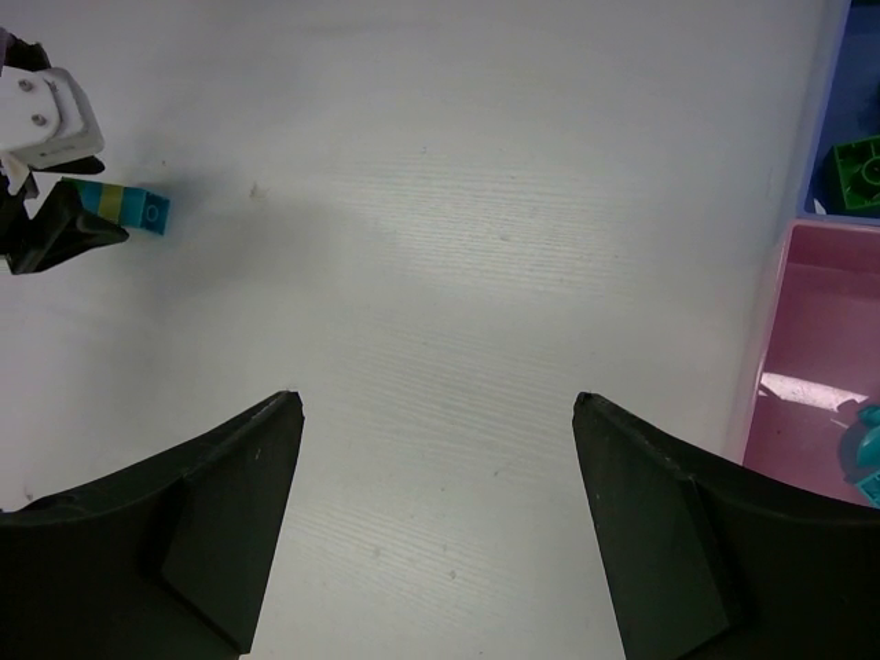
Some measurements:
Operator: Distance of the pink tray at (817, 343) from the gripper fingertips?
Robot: 21.5 centimeters
